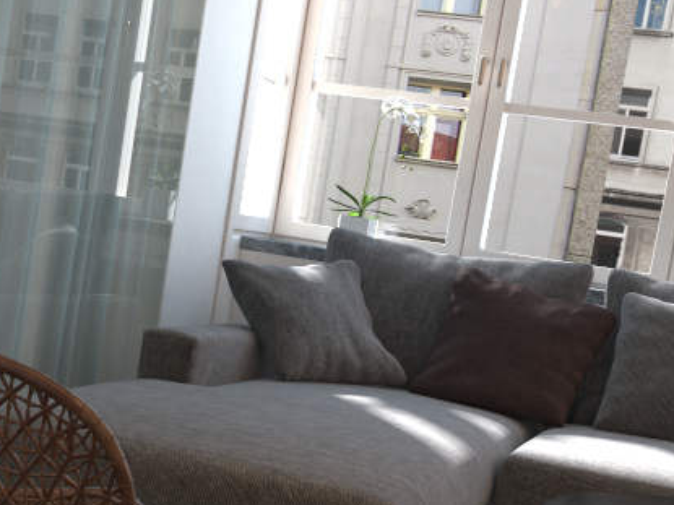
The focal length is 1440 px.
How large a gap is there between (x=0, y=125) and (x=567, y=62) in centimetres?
5923

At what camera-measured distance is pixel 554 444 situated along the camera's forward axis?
366cm

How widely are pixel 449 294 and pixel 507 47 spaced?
108cm

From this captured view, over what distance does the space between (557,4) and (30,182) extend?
196 ft

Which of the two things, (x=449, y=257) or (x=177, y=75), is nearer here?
(x=177, y=75)

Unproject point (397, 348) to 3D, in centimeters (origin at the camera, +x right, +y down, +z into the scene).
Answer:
(18, 29, 435)

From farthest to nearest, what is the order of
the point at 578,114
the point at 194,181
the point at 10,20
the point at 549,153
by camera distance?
the point at 549,153, the point at 578,114, the point at 194,181, the point at 10,20

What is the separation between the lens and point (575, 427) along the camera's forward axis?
13.3ft

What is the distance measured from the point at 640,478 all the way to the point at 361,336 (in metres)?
1.05

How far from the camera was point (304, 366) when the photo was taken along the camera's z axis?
404 centimetres

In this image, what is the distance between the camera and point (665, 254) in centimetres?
490

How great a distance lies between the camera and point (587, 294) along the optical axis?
14.4 ft

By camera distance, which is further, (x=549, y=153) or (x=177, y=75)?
(x=549, y=153)

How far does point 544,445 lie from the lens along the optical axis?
11.9 ft

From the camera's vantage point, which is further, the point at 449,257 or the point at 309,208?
the point at 309,208

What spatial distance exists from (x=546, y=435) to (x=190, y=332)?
972mm

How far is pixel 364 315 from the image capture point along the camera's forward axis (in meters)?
4.34

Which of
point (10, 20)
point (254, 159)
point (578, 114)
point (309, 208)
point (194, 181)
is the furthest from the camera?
point (309, 208)

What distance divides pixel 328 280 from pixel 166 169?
580 mm

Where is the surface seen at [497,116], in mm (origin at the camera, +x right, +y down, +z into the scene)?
(540, -457, 5056)

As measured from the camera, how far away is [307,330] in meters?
4.09

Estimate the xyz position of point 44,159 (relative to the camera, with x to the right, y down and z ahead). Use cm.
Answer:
(-71, -23, 350)

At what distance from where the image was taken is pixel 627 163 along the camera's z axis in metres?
60.8
